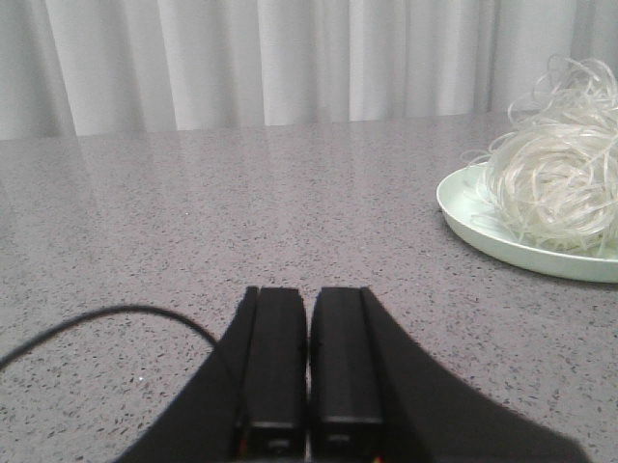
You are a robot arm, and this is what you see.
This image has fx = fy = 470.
I'm checking: point (330, 237) further than 70 centimetres from the camera? (yes/no)
Answer:
No.
Which sits further from the lens, point (154, 380) or point (239, 395)?
Answer:
Point (154, 380).
What distance is there between point (239, 395) and point (129, 22)? Spell it out.
Answer:
Sixty-nine centimetres.
Which one is farther, camera-wise: point (31, 362) or point (129, 22)?
Answer:
Point (129, 22).
What's the range from the camera to point (272, 431)? Spell it out.
Answer:
Seven centimetres.
